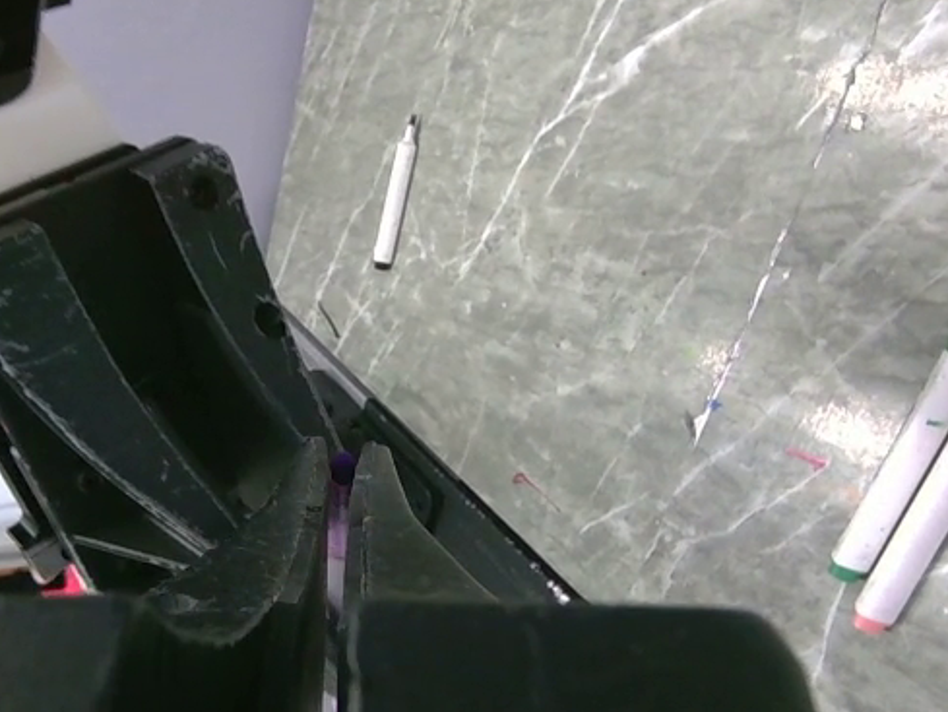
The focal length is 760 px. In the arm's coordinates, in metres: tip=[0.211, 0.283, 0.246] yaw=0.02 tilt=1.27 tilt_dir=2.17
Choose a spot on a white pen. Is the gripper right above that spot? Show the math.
White pen: at (408, 148)
Spot straight below the gripper: (929, 438)
Offset right in the picture ≈ -0.317 m
Offset up in the picture ≈ 0.192 m
Picture right, in the arm's axes = (cos(yaw), sin(yaw)) = (cos(0.02), sin(0.02)) = (1.000, 0.020)
Picture up, in the arm's axes = (-sin(yaw), cos(yaw)) = (-0.020, 1.000)
Move = offset right × picture right + offset up × picture up = -0.317 × (1.000, 0.020) + 0.192 × (-0.020, 1.000) = (-0.321, 0.186) m
Target = tip + move = (0.211, 0.283) + (-0.321, 0.186) = (-0.110, 0.469) m
Length of the move = √((-0.321)² + 0.186²) = 0.371 m
Lined up (within 0.02 m)? 0.371 ≥ 0.02, so no
